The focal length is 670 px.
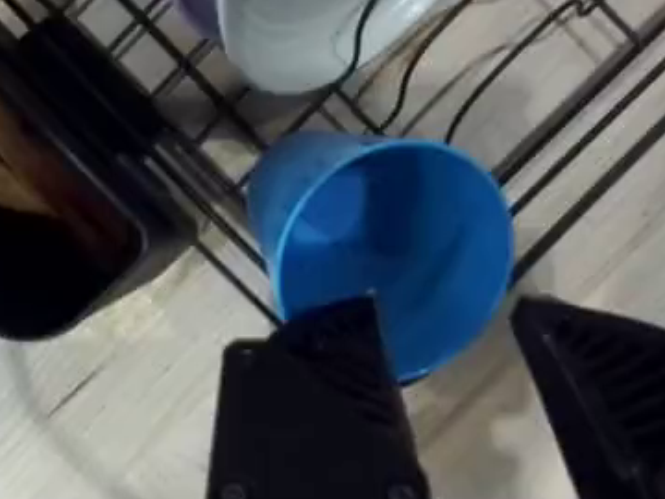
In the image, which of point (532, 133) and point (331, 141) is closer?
point (331, 141)

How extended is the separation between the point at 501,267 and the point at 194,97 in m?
0.17

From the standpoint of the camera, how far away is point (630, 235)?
32.5 centimetres

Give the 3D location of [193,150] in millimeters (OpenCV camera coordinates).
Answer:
(-64, -45, 308)

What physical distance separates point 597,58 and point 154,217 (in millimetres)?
226

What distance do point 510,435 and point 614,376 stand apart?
17.8cm

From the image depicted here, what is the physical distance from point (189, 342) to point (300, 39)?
0.14m

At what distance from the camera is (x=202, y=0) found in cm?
21.6

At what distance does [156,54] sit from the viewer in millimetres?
308

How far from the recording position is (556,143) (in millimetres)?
322

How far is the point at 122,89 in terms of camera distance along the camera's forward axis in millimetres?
284

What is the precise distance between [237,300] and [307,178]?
13.3 cm

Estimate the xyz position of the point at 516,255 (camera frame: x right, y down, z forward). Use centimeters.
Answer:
(8.6, 0.3, 32.1)

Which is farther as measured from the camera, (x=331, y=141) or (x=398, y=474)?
(x=331, y=141)

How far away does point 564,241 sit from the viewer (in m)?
0.32

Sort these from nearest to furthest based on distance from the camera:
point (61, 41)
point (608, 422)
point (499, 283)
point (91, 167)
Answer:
point (608, 422) → point (91, 167) → point (499, 283) → point (61, 41)

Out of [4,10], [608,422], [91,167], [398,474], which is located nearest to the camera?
[398,474]

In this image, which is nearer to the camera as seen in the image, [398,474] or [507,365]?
[398,474]

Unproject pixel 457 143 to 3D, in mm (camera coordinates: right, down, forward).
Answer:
(57, -49, 318)

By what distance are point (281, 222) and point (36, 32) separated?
0.15 meters

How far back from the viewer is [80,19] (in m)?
0.30

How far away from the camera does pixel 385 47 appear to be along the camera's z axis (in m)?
0.30

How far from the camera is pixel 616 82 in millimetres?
324
